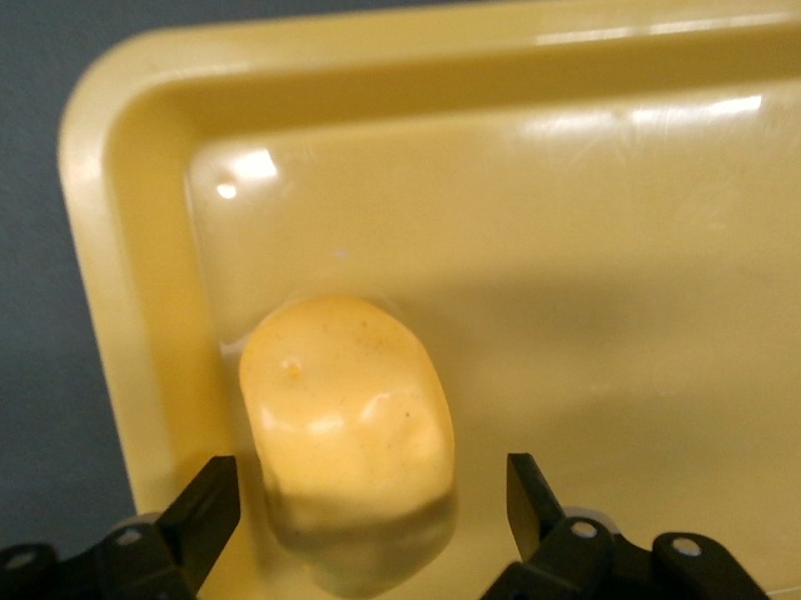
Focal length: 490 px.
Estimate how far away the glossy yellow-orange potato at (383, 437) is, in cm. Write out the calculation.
Physical span: about 5.6 cm
Endpoints: (261, 464), (451, 423)
Apparent span = sqrt((451 - 261)^2 + (464 - 423)^2) = 194 px
Distance from the camera = focal length * physical span / apparent span = 490 * 5.6 / 194 = 14.1 cm
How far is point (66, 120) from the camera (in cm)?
13.5
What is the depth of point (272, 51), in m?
0.143
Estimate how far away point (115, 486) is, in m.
0.181
